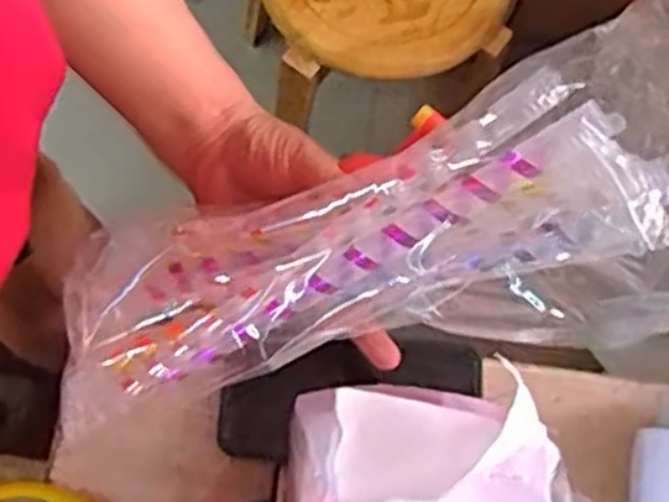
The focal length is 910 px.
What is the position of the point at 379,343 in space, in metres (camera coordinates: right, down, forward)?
(0.023, 0.049, 0.507)

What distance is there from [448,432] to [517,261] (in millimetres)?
110

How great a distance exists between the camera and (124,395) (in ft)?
1.350

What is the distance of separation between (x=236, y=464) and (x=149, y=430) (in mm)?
56

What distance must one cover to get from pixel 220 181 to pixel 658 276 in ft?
0.784

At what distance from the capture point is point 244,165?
484mm

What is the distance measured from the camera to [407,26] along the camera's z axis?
971 mm

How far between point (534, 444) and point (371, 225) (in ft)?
0.507

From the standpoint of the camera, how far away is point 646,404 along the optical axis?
561mm

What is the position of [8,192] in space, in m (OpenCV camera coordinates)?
(-0.135, -0.024, 0.370)

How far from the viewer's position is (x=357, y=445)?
1.484 ft

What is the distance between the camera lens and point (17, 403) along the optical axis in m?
0.975

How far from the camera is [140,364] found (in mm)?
406

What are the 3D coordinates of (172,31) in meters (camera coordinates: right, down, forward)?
(-0.087, -0.118, 0.477)

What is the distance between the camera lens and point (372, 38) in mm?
970

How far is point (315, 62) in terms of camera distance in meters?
0.984

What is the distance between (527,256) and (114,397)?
191mm
